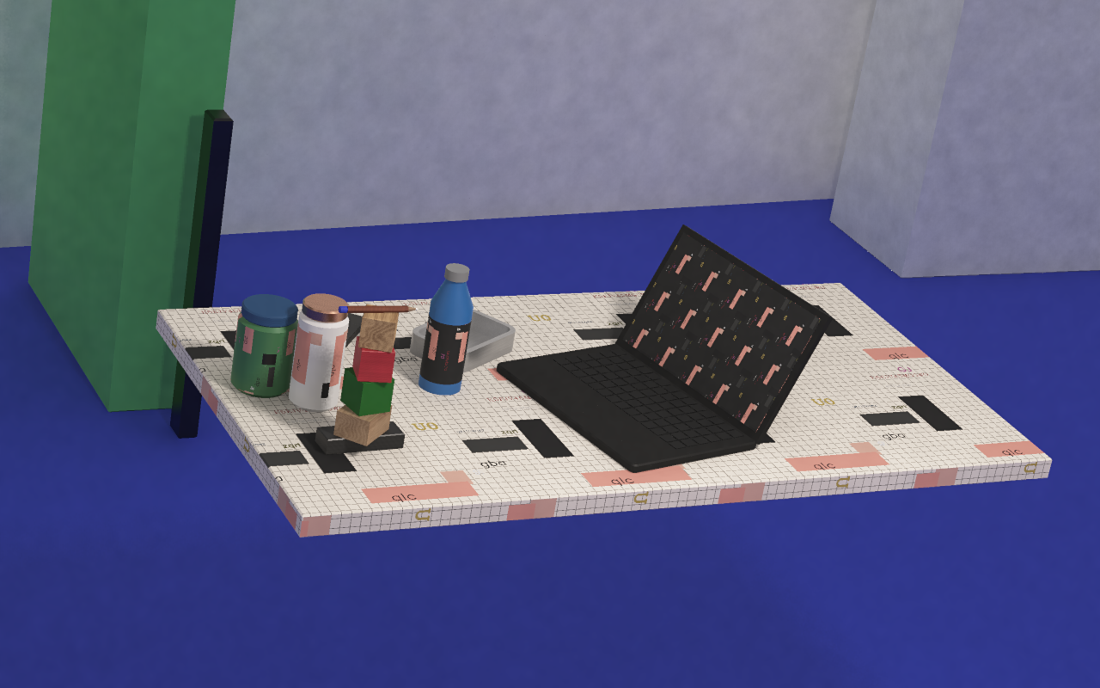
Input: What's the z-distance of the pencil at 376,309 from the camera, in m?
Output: 3.18
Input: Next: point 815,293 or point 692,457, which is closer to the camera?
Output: point 692,457
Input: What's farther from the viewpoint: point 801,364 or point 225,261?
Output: point 225,261
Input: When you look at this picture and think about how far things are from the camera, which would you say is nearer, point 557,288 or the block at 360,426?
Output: block at 360,426
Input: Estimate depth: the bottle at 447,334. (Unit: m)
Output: 3.38
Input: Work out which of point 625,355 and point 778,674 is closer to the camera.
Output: point 625,355
